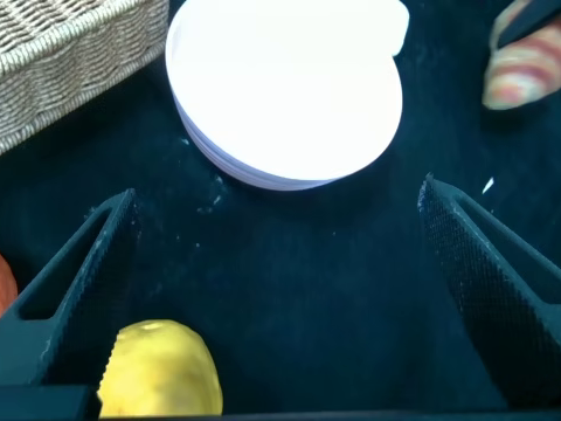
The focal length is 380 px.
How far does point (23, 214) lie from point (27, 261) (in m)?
0.030

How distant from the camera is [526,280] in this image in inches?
3.46

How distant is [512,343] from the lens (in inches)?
3.31

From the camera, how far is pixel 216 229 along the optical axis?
0.253m

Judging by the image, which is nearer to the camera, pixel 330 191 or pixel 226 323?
pixel 226 323

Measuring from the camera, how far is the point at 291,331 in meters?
0.246

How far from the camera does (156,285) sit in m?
0.228

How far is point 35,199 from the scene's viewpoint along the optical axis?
0.728 ft

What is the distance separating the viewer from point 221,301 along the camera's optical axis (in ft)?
0.782

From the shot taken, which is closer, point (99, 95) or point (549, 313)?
point (549, 313)

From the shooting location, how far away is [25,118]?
219 millimetres

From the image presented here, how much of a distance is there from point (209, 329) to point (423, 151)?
23.3cm

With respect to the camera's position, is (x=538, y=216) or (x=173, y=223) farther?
(x=538, y=216)

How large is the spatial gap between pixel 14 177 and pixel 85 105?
68 mm

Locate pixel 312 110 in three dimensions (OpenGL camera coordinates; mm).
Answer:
(20, 65, -249)

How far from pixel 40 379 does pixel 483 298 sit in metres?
0.094

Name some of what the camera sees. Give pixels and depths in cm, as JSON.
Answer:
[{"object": "pear", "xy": [160, 368], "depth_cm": 16.2}, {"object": "bowl", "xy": [285, 88], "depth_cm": 25.1}]

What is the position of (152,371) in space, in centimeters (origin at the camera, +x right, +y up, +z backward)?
(-5.6, -7.0, -16.1)
